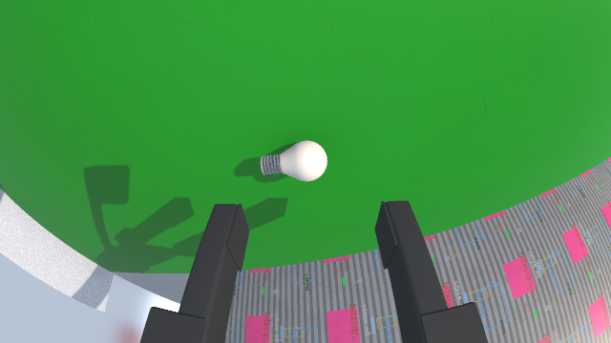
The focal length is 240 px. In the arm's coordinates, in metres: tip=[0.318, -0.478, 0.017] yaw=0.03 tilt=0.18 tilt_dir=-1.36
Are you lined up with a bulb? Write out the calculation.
Bulb: pixel (297, 161)
Going straight down, the gripper lands at: (309, 180)
Offset right in the picture: about -0.007 m
Offset up in the picture: about 0.014 m
Picture right, in the arm's axes = (cos(yaw), sin(yaw)) = (cos(0.03), sin(0.03)) = (1.000, 0.030)
Picture up, in the arm's axes = (-sin(yaw), cos(yaw)) = (-0.030, 1.000)
Move = offset right * picture right + offset up * picture up = -0.007 * (1.000, 0.030) + 0.014 * (-0.030, 1.000) = (-0.007, 0.014) m
New position = tip + move = (0.318, -0.478) + (-0.007, 0.014) = (0.311, -0.464) m
Length of the move = sqrt((-0.007)^2 + 0.014^2) = 0.016 m
Lined up (within 0.02 m)? 0.016 < 0.02, so yes
